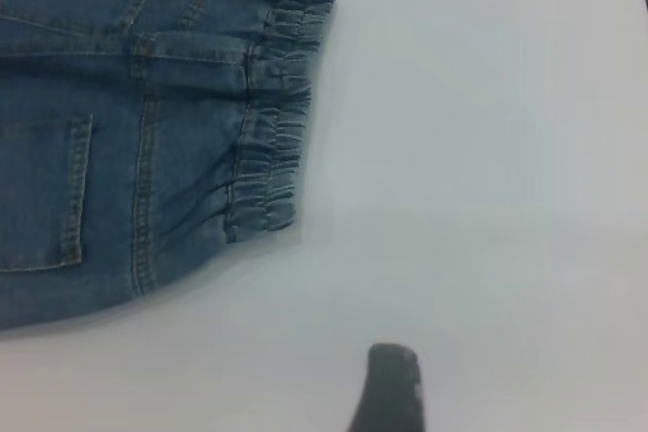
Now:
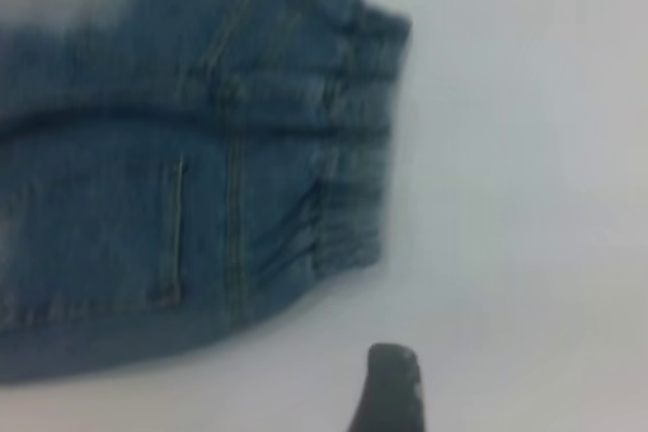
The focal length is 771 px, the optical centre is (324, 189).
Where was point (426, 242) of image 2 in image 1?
[341, 209]
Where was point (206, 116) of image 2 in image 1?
[120, 76]
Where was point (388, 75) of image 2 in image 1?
[310, 43]
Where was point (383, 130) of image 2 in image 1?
[302, 96]
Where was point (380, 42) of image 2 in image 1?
[304, 10]
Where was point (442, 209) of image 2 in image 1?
[359, 177]
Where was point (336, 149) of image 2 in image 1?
[253, 114]
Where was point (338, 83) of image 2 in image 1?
[258, 48]
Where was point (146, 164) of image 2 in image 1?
[53, 123]
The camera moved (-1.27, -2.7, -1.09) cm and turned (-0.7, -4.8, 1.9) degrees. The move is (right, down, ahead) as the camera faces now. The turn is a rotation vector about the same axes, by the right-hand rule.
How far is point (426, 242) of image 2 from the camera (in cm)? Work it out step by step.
Match in image 1: (341, 209)
Lens distortion: small
Without the rotation = (341, 209) rotated by (0.7, 4.8, -1.9) degrees = (406, 198)
Disparity in y = 198 - 242 = -44 px
Pixels from centre = 198 - 189 = 9 px
Depth = (focal length * move down - pixels from centre * move ahead) / disparity = (771 * (-2.7) - 9 * (-1.09)) / (-44) = (-2081.7 - (-9.81)) / (-44) = -2071.89 / (-44) = 47.1 cm
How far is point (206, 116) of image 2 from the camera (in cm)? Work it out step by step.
Match in image 1: (120, 76)
Lens distortion: small
Without the rotation = (120, 76) rotated by (0.7, 4.8, -1.9) degrees = (184, 74)
Disparity in y = 74 - 116 = -42 px
Pixels from centre = 74 - 189 = -115 px
Depth = (focal length * move down - pixels from centre * move ahead) / disparity = (771 * (-2.7) - (-115) * (-1.09)) / (-42) = (-2081.7 - 125.35) / (-42) = -2207.05 / (-42) = 52.5 cm
